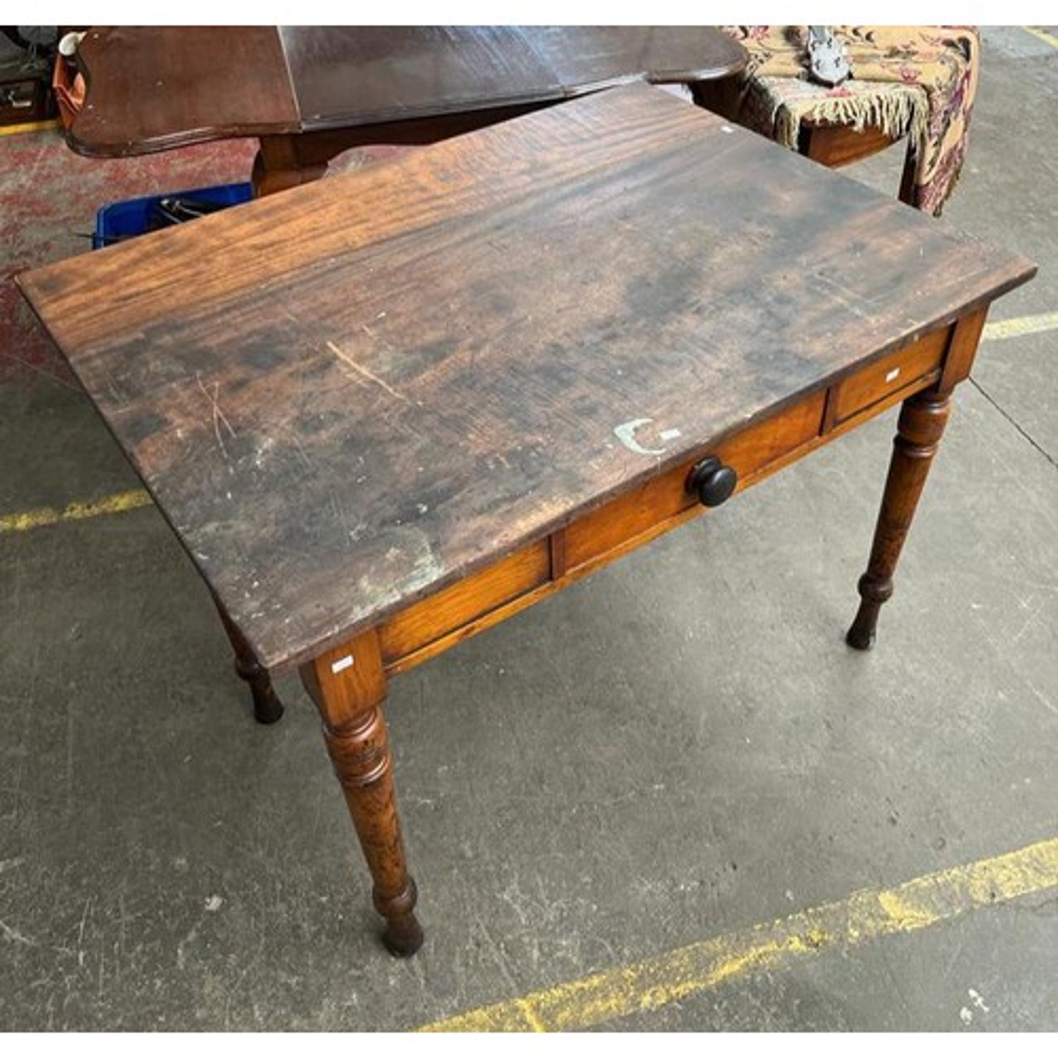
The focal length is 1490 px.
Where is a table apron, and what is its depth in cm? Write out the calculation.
Location: (661, 504)
Endpoints: (381, 652), (982, 318)
Size in pixels = √((982 - 381)² + (652 - 318)²) = 688 px
True size ≈ 92.3 cm
Depth = focal length × true size / size in pixels = 1490 × 92.3 / 688 = 199.9 cm
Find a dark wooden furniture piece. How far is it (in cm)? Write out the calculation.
Location: (502, 381)
Endpoints: (147, 483), (1027, 263)
Size in pixels = √((1027 - 147)² + (483 - 263)²) = 907 px
True size ≈ 126.0 cm
Depth = focal length × true size / size in pixels = 1490 × 126.0 / 907 = 207.0 cm
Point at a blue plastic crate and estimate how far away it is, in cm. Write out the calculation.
Location: (142, 210)
Endpoints: (96, 229), (250, 185)
Size in pixels = √((250 - 96)² + (229 - 185)²) = 160 px
True size ≈ 37.6 cm
Depth = focal length × true size / size in pixels = 1490 × 37.6 / 160 = 350.1 cm
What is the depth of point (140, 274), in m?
2.214
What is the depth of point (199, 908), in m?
2.457
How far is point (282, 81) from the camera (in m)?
2.873
